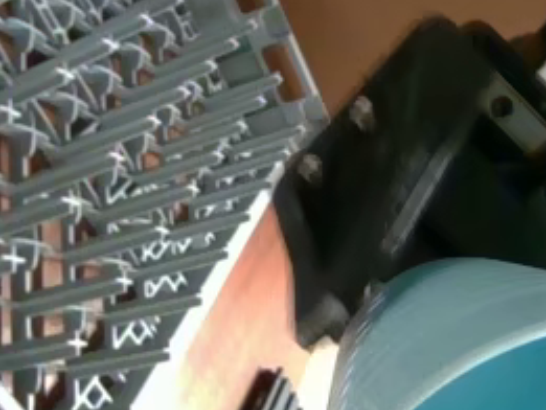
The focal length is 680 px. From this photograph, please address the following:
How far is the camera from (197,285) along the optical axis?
1.755 ft

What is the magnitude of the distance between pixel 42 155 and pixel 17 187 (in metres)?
0.047

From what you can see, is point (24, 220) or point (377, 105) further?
point (24, 220)

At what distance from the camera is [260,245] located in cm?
71.8

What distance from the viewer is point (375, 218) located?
130 millimetres

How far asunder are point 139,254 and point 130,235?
3.8 centimetres

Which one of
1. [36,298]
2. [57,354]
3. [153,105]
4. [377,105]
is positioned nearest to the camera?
[377,105]

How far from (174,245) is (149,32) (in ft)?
0.656

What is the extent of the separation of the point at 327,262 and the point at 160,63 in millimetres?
501

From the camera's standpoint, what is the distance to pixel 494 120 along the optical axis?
161 millimetres

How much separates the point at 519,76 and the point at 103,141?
36.2 centimetres

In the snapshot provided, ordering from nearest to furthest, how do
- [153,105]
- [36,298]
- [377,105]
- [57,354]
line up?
[377,105]
[57,354]
[36,298]
[153,105]

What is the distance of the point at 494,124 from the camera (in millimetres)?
161

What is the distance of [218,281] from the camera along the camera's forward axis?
53.6 centimetres

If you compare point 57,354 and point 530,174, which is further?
point 57,354

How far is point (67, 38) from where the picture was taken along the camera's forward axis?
518 millimetres

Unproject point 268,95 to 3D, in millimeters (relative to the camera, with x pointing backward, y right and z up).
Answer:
(-703, -3, 110)

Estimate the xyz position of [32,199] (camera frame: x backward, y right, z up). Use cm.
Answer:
(-44.2, -15.1, 0.2)

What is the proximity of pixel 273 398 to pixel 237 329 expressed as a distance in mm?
73

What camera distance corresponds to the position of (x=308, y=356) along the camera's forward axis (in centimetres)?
74.9

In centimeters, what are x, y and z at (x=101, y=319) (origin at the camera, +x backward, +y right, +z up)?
(-47.6, -11.8, -8.0)

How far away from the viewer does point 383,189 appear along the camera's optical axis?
134 mm
